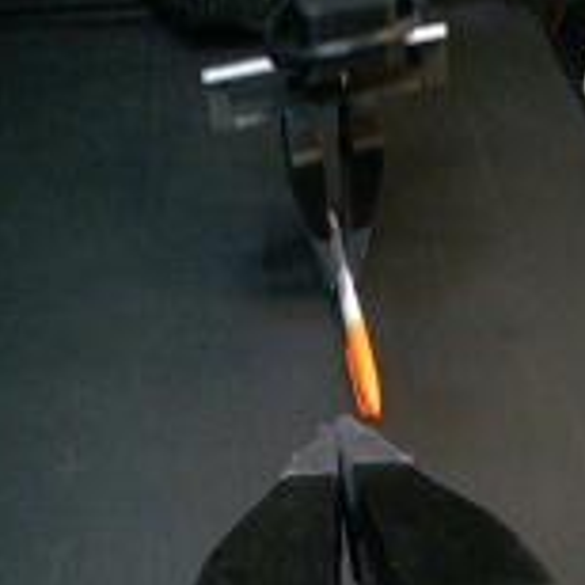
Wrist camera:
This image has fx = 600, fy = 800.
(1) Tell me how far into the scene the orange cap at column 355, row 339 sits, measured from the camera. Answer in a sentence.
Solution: The z-distance from the camera to the orange cap at column 355, row 339 is 36.8 cm.
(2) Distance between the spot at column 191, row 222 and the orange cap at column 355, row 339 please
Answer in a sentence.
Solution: The spot at column 191, row 222 and the orange cap at column 355, row 339 sit about 14.7 cm from each other.
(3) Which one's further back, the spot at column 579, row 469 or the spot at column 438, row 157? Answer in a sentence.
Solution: Depth comparison of the spot at column 579, row 469 and the spot at column 438, row 157: the farther is the spot at column 438, row 157.
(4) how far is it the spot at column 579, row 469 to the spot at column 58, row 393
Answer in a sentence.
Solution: Measured in 3D, the distance from the spot at column 579, row 469 to the spot at column 58, row 393 is 31.4 cm.
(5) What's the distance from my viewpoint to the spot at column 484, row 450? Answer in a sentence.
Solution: Measured from the camera, the spot at column 484, row 450 is 34.6 cm away.
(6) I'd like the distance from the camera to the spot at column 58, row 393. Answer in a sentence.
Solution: The spot at column 58, row 393 is at a depth of 36.5 cm.
